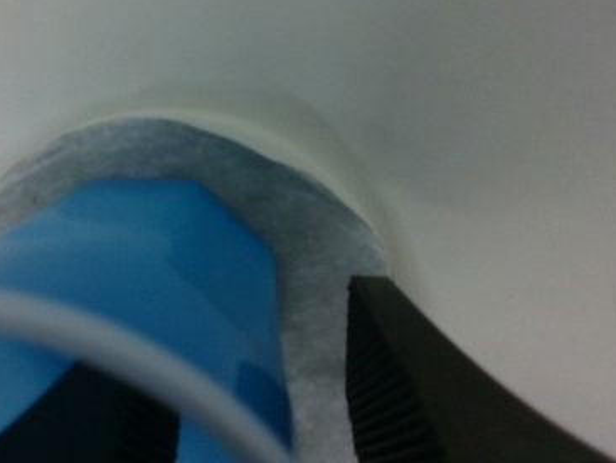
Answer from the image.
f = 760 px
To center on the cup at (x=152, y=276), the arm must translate left.
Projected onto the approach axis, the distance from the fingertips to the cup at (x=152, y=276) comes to 0.01 m.
